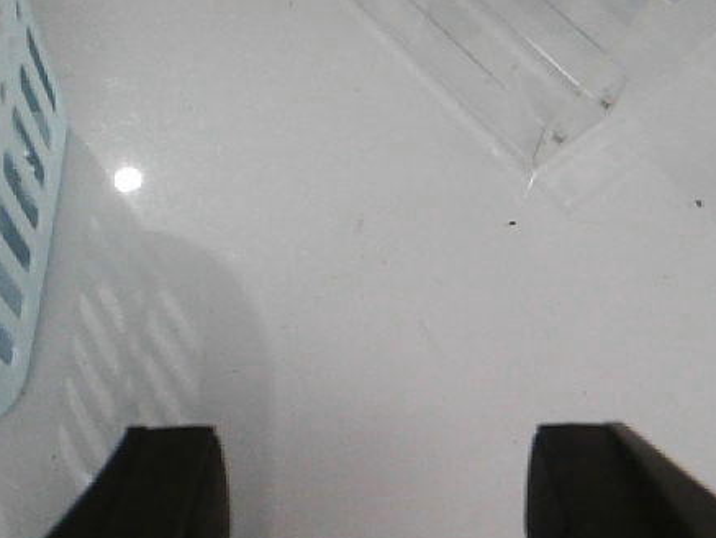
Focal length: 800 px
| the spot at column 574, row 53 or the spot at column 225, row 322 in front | the spot at column 225, row 322 |
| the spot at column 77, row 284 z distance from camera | 14.0 inches |
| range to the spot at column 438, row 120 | 15.5 inches |
